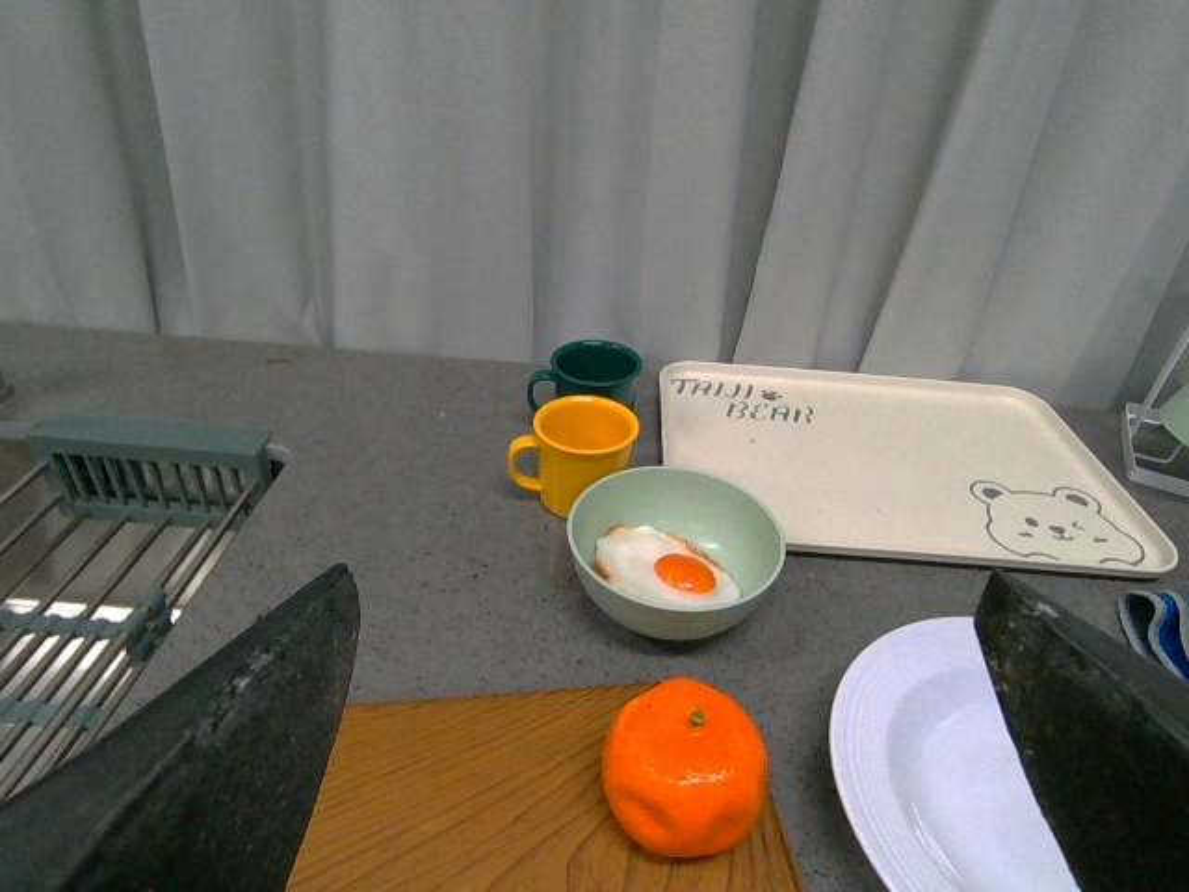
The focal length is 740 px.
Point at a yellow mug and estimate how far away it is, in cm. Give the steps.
Position in the image: (584, 435)
Edge pixels: (536, 491), (613, 402)
Span in pixels = sqrt((613 - 536)^2 + (491 - 402)^2) = 118 px
Real span ≈ 8.9 cm
Distance from the camera = focal length * real span / span in pixels = 740 * 8.9 / 118 = 55.8 cm
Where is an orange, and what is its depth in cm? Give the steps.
Position in the image: (682, 747)
Edge pixels: (685, 679), (685, 857)
Span in pixels = 857 - 679 = 178 px
Real span ≈ 7.5 cm
Distance from the camera = focal length * real span / span in pixels = 740 * 7.5 / 178 = 31.2 cm
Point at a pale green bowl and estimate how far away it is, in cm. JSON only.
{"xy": [688, 502], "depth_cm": 51.6}
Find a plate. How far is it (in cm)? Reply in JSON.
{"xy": [939, 803], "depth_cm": 37.5}
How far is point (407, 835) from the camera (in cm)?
33.8
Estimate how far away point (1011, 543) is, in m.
0.56
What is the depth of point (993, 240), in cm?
65.5
